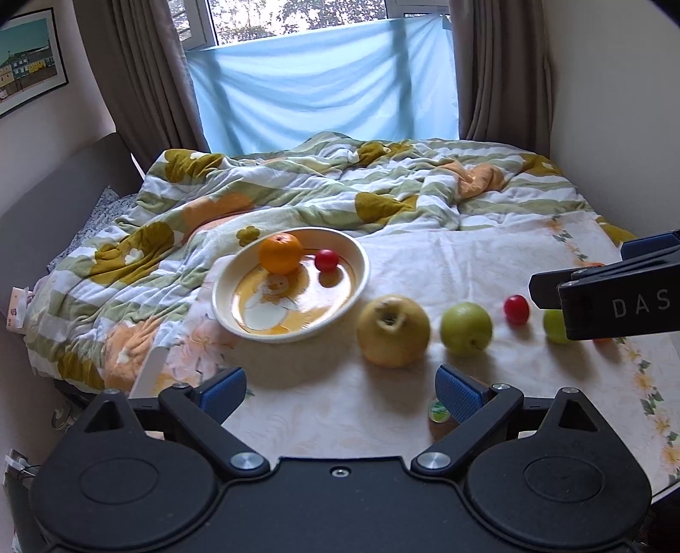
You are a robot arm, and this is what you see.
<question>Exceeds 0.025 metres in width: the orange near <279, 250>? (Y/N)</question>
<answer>Y.</answer>
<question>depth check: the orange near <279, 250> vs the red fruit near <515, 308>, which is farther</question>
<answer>The orange.</answer>
